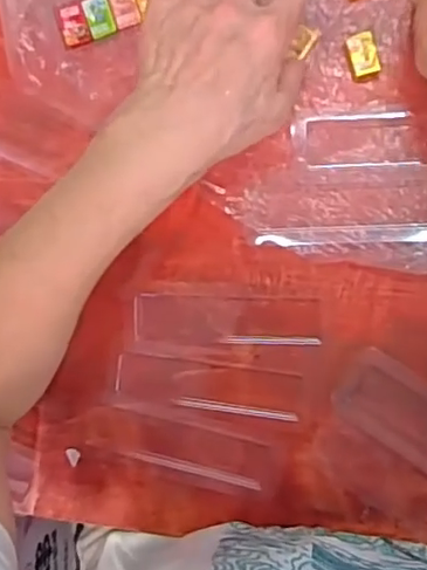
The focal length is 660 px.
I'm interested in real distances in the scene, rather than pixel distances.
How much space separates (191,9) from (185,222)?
13.2 centimetres

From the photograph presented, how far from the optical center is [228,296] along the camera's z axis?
440 millimetres

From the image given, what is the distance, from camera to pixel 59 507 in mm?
457

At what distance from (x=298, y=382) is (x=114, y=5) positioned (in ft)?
0.885

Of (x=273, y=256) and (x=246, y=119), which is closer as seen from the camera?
(x=246, y=119)

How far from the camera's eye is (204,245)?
17.26 inches

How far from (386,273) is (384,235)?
24mm

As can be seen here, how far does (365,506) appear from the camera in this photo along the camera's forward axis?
1.422 ft

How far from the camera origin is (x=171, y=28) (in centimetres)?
35.9

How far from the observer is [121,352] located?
0.438 metres

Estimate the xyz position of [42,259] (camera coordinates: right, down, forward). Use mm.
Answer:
(-88, -13, 344)

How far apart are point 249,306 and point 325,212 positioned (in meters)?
0.079

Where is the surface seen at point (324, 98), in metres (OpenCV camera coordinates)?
(0.072, -0.120, 0.430)

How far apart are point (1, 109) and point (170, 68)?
0.150 m

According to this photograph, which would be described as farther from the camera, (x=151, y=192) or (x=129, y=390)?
(x=129, y=390)

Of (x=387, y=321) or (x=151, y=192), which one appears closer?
(x=151, y=192)

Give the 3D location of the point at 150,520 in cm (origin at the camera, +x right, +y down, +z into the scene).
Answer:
(-4.4, 16.4, 45.3)

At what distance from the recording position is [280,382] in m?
0.438

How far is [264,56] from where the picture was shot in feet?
1.157

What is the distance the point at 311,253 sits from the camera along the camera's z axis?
0.433 m

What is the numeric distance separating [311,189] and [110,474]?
0.238 m
